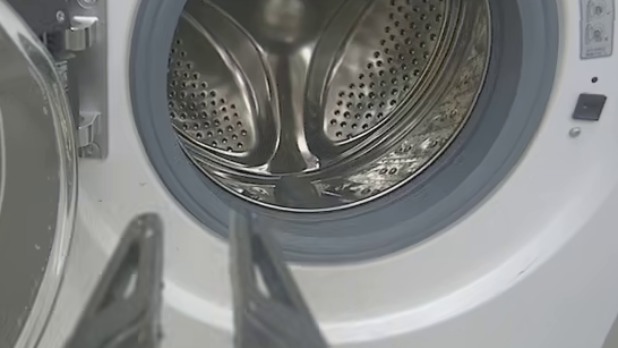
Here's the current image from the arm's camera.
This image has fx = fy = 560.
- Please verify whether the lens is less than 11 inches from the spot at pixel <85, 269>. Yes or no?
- no
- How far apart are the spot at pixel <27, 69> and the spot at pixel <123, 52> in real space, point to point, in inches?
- The distance is about 7.5 inches.
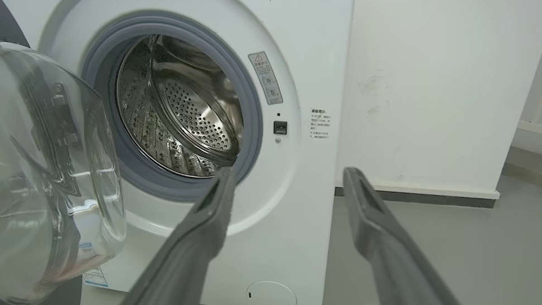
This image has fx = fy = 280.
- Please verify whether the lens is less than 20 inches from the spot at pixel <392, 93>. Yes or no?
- no
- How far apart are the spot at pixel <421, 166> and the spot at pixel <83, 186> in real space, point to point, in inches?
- The distance is about 41.9 inches.
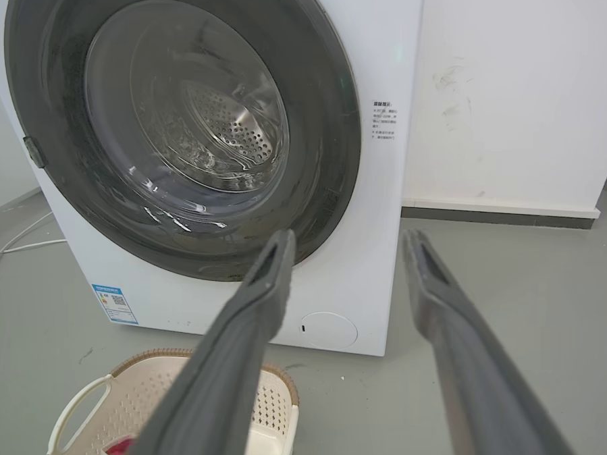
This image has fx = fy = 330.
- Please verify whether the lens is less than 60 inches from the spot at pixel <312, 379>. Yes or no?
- yes
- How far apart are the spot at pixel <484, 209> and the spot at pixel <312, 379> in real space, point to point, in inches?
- The distance is about 30.3 inches.
